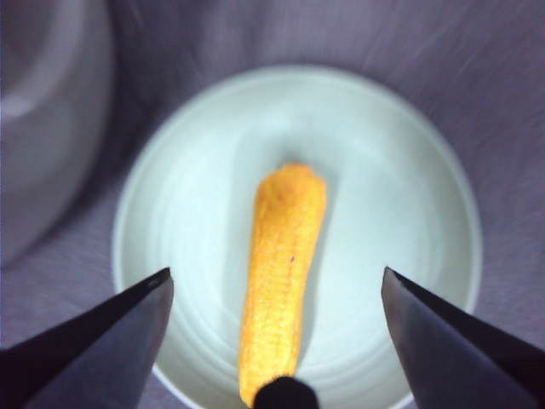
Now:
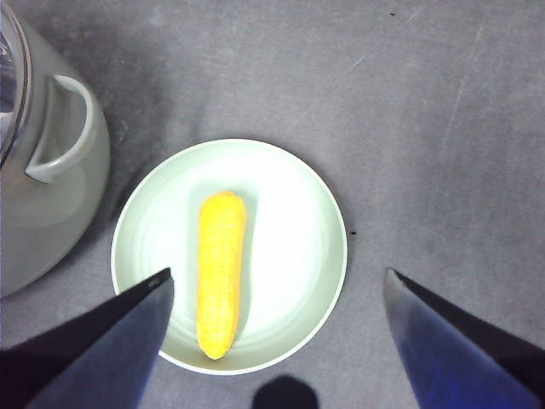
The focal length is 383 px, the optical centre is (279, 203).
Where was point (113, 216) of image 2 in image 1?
[116, 173]
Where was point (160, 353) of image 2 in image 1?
[183, 399]
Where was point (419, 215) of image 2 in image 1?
out of view
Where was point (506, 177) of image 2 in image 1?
out of view
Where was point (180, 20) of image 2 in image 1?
out of view
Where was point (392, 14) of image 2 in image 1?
out of view
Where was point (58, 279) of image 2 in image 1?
[33, 258]
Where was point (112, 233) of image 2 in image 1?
[115, 198]
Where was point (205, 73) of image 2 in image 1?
out of view
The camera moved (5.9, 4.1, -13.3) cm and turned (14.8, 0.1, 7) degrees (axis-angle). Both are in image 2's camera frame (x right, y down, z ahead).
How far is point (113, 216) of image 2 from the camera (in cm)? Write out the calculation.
Same point in image 1: (116, 173)
Lens distortion: small
Without the rotation = (116, 173) rotated by (-14.8, -0.1, -7) degrees = (116, 293)
Parallax in y = 293 - 216 = 77 px
Pixels from centre = 293 - 203 = 90 px
Depth = (focal length * move down - pixels from centre * move ahead) / parallax = (383 * 4.1 - 90 * (-13.3)) / 77 = (1570.3 - (-1197)) / 77 = 2767.3 / 77 = 35.9 cm
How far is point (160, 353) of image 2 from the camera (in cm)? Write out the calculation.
Same point in image 1: (183, 399)
Lens distortion: small
Without the rotation = (183, 399) rotated by (-14.8, -0.1, -7) degrees = (199, 560)
Parallax in y = 560 - 353 = 207 px
Pixels from centre = 560 - 203 = 357 px
Depth = (focal length * move down - pixels from centre * move ahead) / parallax = (383 * 4.1 - 357 * (-13.3)) / 207 = (1570.3 - (-4748.1)) / 207 = 6318.4 / 207 = 30.5 cm
